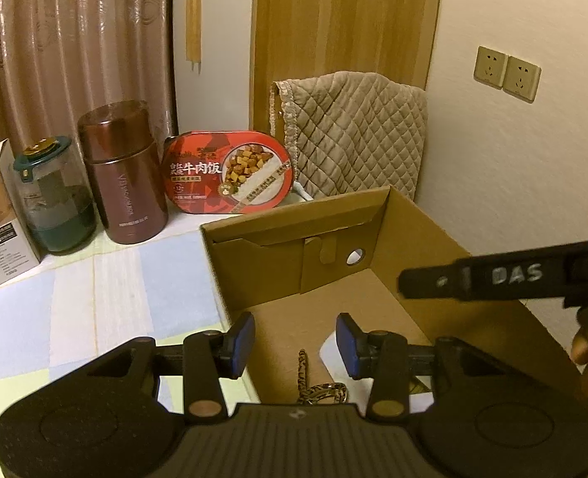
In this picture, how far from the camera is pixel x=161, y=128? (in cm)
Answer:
119.7
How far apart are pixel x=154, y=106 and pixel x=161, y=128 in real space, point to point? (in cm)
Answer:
10.3
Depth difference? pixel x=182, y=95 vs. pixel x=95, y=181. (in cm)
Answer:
63.3
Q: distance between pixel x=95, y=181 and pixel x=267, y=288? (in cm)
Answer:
28.2
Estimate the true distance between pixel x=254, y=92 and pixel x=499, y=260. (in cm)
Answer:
51.9
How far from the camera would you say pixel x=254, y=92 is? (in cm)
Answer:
52.1
